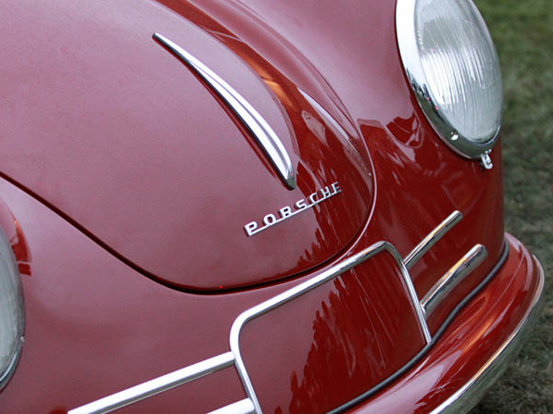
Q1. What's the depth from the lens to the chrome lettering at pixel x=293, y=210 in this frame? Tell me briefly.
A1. I'd say 1.21 meters.

